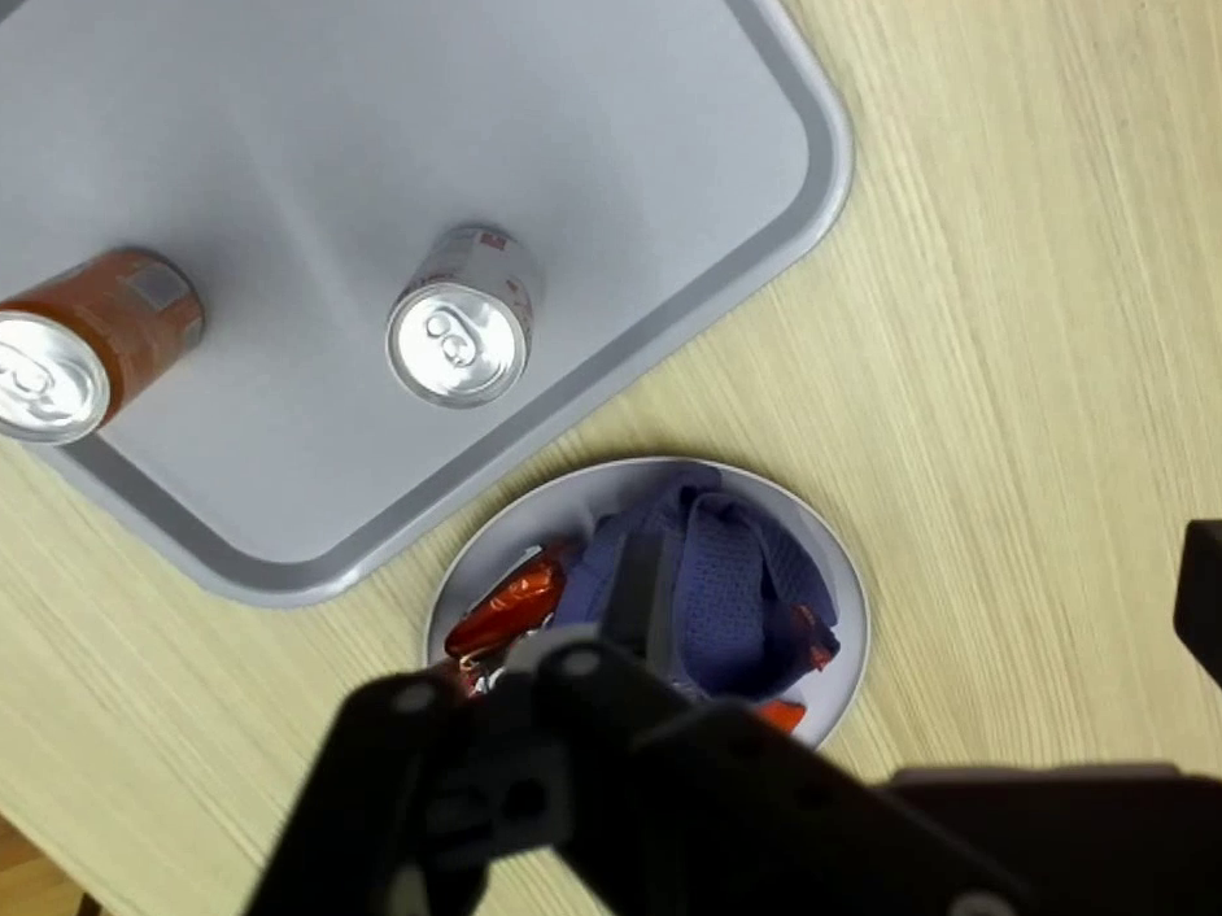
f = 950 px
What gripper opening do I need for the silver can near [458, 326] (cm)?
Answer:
5.1 cm
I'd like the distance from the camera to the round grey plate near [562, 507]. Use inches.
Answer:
20.7 in
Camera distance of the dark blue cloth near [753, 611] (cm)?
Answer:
49.3 cm
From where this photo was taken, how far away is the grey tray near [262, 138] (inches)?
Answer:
17.0 in
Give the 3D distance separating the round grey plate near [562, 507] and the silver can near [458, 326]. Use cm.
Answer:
17.2 cm
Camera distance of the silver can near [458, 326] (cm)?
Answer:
37.5 cm
